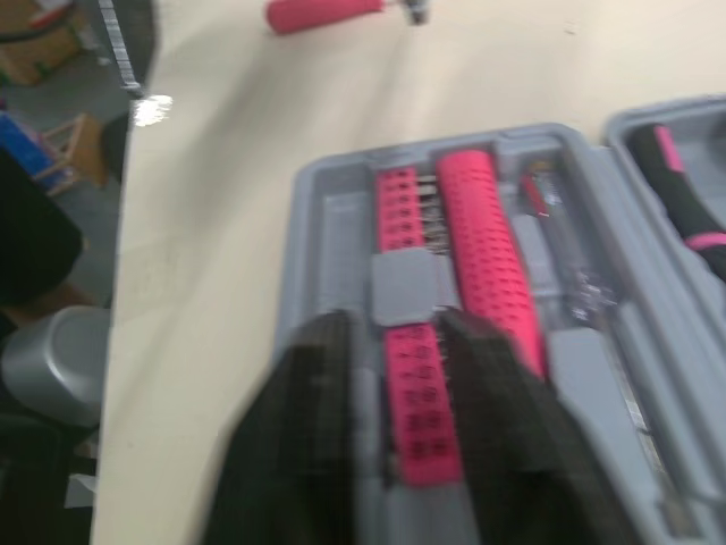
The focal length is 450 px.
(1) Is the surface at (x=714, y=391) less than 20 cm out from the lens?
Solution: Yes.
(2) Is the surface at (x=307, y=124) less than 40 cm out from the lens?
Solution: Yes.
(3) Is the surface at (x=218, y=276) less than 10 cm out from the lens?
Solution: No.
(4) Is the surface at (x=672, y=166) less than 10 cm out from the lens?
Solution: No.
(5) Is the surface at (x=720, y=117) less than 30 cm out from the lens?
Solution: Yes.
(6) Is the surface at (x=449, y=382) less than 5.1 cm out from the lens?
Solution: No.
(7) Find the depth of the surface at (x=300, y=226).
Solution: The surface at (x=300, y=226) sits about 17.6 cm away.
